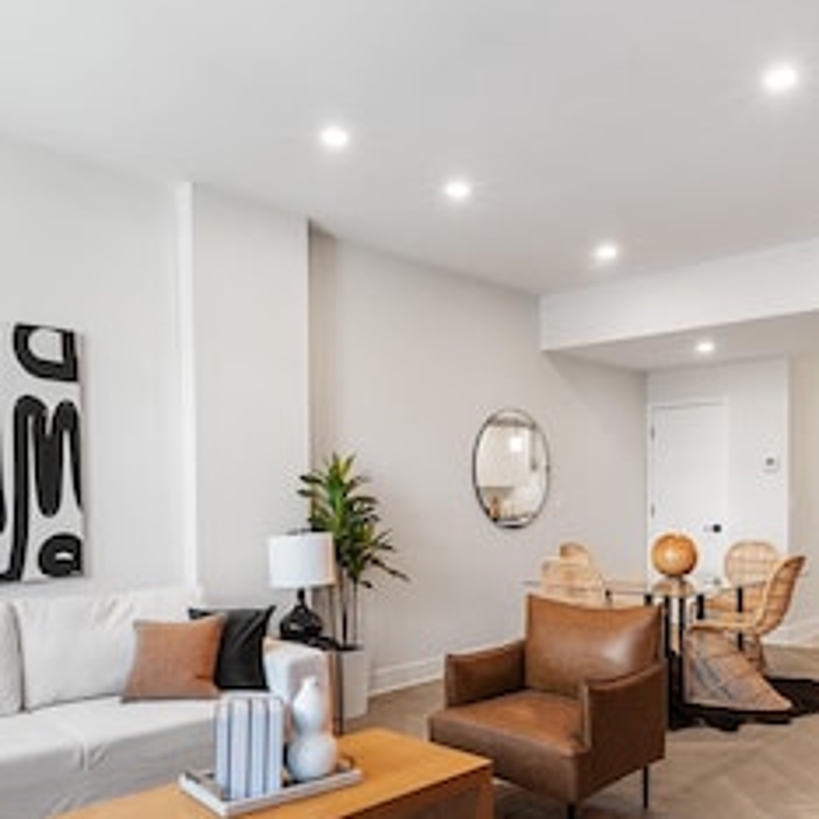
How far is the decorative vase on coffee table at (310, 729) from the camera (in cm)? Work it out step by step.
Edge pixels: (313, 676), (313, 781)
Real size ≈ 30.5 cm
Size in the image = 781 - 676 = 105 px
Focal length ≈ 840 px
Depth = focal length * real size / size in the image = 840 * 30.5 / 105 = 244.0 cm
